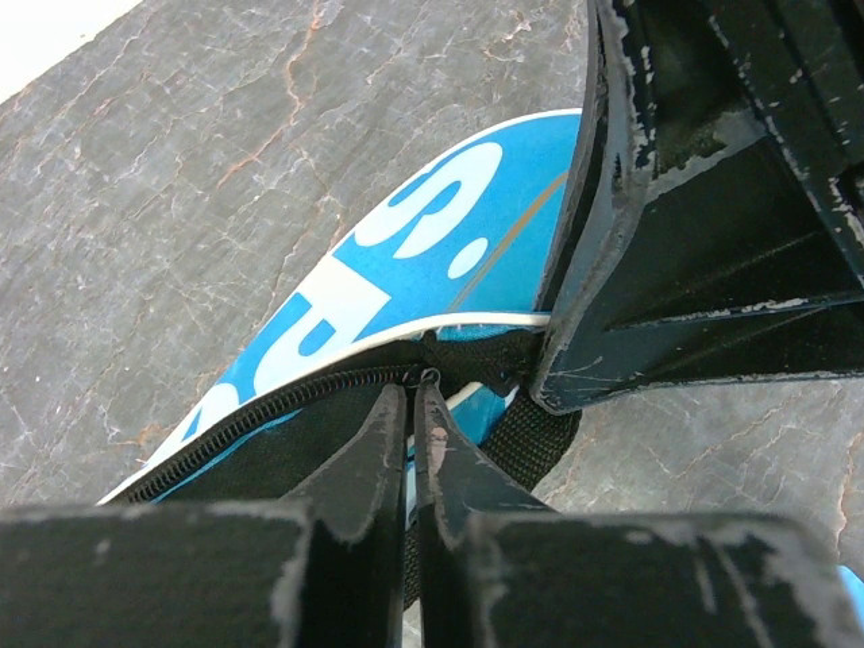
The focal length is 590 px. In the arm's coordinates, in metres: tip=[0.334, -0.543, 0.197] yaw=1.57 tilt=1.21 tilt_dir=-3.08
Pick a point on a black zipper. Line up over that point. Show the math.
Black zipper: pixel (293, 397)
Where the gripper would land: (467, 464)
Offset right in the image ≈ -0.026 m
Offset up in the image ≈ -0.001 m
Image right, in the arm's axes = (cos(yaw), sin(yaw)) = (cos(1.57), sin(1.57)) = (0.001, 1.000)
Image up, in the arm's axes = (-sin(yaw), cos(yaw)) = (-1.000, 0.001)
Move = offset right · image right + offset up · image up = -0.026 · (0.001, 1.000) + (-0.001) · (-1.000, 0.001) = (0.001, -0.026) m
Goal = tip + move = (0.334, -0.543) + (0.001, -0.026) = (0.335, -0.569) m
Distance to move = √(0.001² + (-0.026)²) = 0.026 m
Already lined up (within 0.02 m)? 0.026 ≥ 0.02, so no
